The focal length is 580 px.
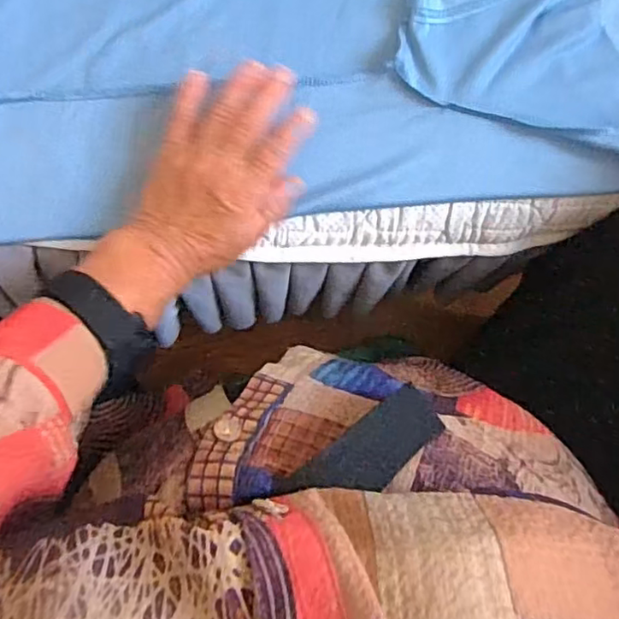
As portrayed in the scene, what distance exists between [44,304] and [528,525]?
0.264m

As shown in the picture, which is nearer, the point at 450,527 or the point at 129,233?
the point at 450,527

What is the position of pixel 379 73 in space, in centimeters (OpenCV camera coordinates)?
(5.2, -17.5, 40.1)

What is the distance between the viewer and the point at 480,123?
401 mm

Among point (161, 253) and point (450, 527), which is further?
point (161, 253)

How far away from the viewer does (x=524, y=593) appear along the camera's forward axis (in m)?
0.235

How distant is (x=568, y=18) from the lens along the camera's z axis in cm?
39.8

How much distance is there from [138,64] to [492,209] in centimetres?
28.8

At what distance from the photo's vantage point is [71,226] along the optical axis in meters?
0.417

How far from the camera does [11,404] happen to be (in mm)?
301

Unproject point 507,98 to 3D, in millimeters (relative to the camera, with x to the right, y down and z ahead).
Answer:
(145, -155, 397)

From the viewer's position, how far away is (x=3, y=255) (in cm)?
42.9

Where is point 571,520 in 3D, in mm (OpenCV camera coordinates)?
(111, 84, 267)

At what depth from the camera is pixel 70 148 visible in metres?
0.412

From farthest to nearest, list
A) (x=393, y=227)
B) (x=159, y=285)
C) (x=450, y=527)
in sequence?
(x=393, y=227) > (x=159, y=285) > (x=450, y=527)

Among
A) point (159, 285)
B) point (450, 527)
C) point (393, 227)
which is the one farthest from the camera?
point (393, 227)

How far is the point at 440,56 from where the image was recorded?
401mm

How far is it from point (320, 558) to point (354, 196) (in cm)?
24.8

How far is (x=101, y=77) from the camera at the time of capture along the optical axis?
41.4 centimetres

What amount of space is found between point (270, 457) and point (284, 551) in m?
0.078

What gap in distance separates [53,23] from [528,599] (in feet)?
1.496

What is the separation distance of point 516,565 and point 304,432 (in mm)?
120
